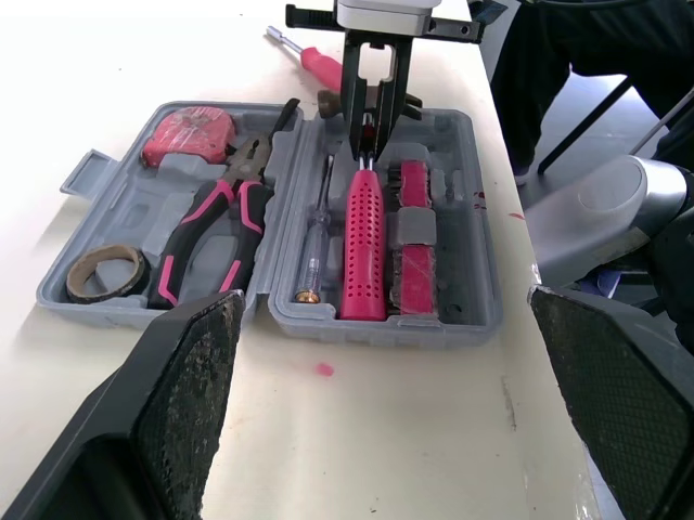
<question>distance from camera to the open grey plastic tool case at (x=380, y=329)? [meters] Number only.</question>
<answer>0.207</answer>
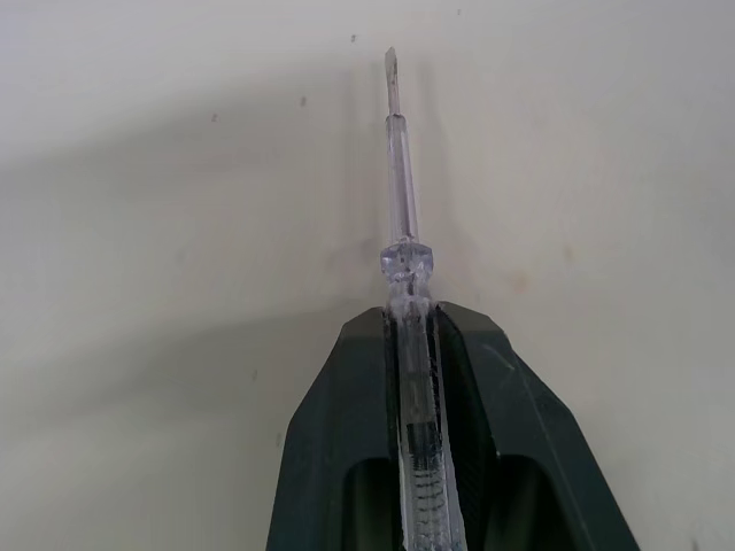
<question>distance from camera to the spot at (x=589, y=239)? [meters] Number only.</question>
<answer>0.115</answer>
